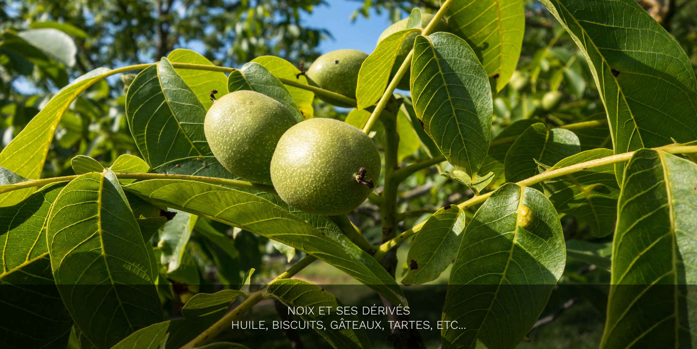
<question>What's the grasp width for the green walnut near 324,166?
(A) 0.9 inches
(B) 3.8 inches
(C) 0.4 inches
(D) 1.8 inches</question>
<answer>D</answer>
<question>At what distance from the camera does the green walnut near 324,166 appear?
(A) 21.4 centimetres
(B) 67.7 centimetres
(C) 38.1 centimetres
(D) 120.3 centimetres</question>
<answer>A</answer>
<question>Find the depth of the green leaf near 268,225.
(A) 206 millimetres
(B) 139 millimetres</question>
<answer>A</answer>
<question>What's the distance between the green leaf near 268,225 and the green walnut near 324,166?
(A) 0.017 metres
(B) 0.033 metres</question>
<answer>B</answer>
